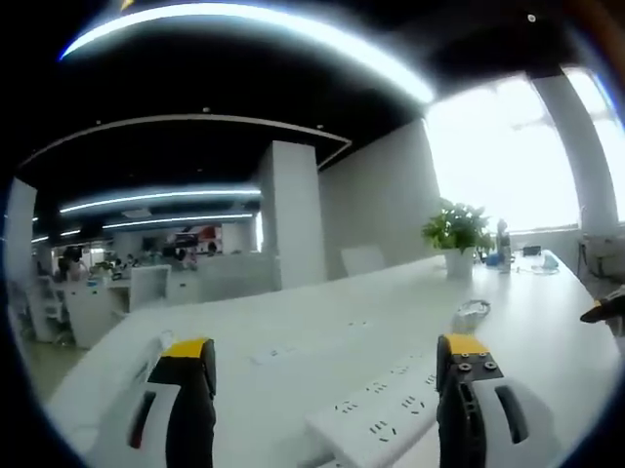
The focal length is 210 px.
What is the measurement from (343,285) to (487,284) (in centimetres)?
62.1

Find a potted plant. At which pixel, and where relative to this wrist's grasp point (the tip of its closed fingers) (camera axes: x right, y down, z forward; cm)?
(458, 234), offset (57.2, -9.2, 59.1)

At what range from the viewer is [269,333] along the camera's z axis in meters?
0.442

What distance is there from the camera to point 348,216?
3210 millimetres

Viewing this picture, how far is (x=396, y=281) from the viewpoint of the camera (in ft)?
2.858

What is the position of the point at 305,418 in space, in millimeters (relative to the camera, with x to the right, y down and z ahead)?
(-17, 202, 176)

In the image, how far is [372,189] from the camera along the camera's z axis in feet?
9.012

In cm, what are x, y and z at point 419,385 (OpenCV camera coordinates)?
(11.1, 15.9, 17.3)

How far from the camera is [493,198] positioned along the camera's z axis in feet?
4.931

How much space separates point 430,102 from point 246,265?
266.0 cm

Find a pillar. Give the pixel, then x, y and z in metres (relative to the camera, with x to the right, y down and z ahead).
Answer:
(293,214), at (-0.366, -0.403, 2.795)

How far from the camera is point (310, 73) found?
159.8 cm

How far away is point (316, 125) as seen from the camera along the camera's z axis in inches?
99.80

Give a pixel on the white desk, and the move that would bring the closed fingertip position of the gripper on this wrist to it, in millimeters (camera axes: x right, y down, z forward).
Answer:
(293, 337), offset (-56, 154, 295)

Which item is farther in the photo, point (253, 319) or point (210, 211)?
point (210, 211)

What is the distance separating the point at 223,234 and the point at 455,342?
462.8 cm

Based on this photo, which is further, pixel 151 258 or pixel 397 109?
pixel 151 258

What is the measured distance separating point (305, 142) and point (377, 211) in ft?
5.064

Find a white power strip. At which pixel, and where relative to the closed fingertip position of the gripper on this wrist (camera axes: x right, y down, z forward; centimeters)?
[376, 414], offset (5.6, 11.3, 1.8)

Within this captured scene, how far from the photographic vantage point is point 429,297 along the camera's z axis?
0.565 metres

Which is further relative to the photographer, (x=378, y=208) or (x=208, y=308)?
(x=378, y=208)
